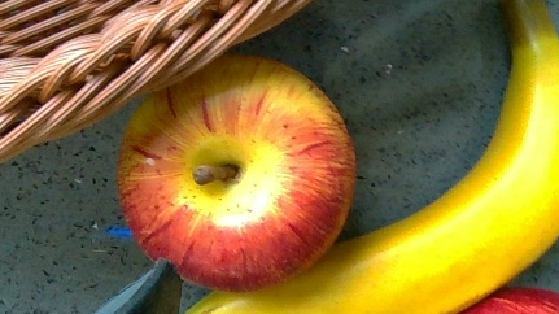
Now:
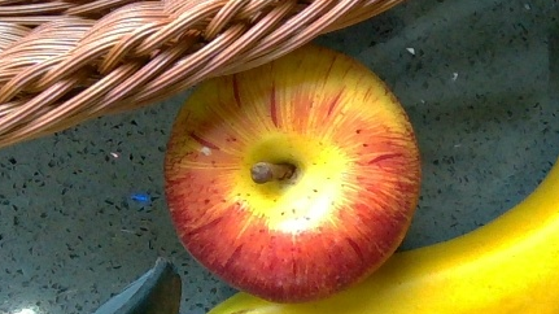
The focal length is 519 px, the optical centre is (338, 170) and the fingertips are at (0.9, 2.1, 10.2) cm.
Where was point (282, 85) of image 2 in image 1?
[211, 93]
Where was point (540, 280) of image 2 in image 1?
[484, 244]
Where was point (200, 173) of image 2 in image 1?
[147, 182]
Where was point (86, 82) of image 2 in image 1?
[28, 112]
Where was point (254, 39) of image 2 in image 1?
[175, 54]
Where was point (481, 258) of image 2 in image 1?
[429, 231]
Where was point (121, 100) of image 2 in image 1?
[61, 124]
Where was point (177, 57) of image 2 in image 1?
[108, 79]
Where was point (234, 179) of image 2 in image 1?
[179, 184]
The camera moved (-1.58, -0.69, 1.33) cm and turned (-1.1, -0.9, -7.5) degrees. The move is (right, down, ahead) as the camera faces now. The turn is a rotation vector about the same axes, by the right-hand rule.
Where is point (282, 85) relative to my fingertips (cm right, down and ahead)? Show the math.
Match in image 1: (211, 93)
Lens distortion: small
Without the rotation = (211, 93) rotated by (1.1, 0.9, 7.5) degrees = (231, 68)
Shift in x = 231 - 282 = -51 px
Pixels from centre = 231 - 338 = -107 px
Depth = (focal length · move right - pixels from centre · move ahead) / shift = (519 · (-1.58) - (-107) · 1.33) / (-51) = (-820.02 - (-142.31)) / (-51) = -677.71 / (-51) = 13.3 cm
Right of the camera = (x - centre x) · depth / focal length = (282 - 338) · 13.3 / 519 = -1.4 cm
Down from the camera = (y - centre y) · depth / focal length = (85 - 170) · 13.3 / 519 = -2.2 cm
From the fingertips = (right, down, depth) - fingertips = (-1.4, -2.2, 13.3) - (0.9, 2.1, 10.2) = (-2.3, -4.3, 3.1) cm
Would closing now pinch that exact spot? no
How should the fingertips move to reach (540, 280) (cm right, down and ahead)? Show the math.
Match in image 1: (484, 244)
Lens distortion: small
Without the rotation = (484, 244) rotated by (1.1, 0.9, 7.5) degrees = (482, 253)
Shift in x = 482 - 540 = -58 px
Pixels from centre = 482 - 338 = 144 px
Depth = (focal length · move right - pixels from centre · move ahead) / shift = (519 · (-1.58) - 144 · 1.33) / (-58) = (-820.02 - 191.52) / (-58) = -1011.54 / (-58) = 17.4 cm
Right of the camera = (x - centre x) · depth / focal length = (540 - 338) · 17.4 / 519 = 6.8 cm
Down from the camera = (y - centre y) · depth / focal length = (280 - 170) · 17.4 / 519 = 3.7 cm
From the fingertips = (right, down, depth) - fingertips = (6.8, 3.7, 17.4) - (0.9, 2.1, 10.2) = (5.9, 1.6, 7.2) cm
Would closing now pinch that exact spot? no
